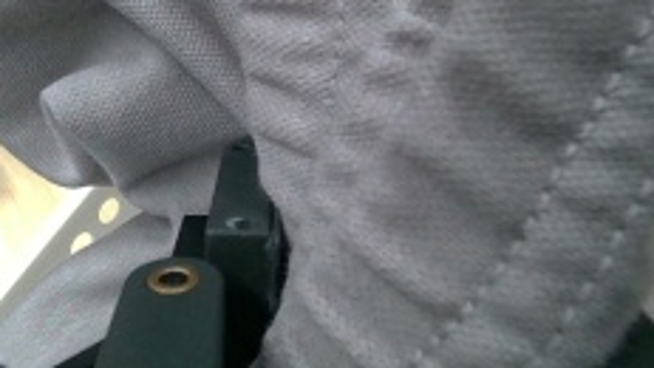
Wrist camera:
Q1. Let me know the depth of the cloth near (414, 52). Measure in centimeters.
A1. 6.2

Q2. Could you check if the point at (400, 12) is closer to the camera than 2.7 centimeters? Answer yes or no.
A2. No.

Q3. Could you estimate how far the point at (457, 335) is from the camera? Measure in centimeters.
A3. 6.3

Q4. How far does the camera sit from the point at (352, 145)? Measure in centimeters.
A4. 6.8

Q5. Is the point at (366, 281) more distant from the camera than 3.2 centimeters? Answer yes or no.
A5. Yes.

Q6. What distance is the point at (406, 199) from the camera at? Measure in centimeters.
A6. 6.3

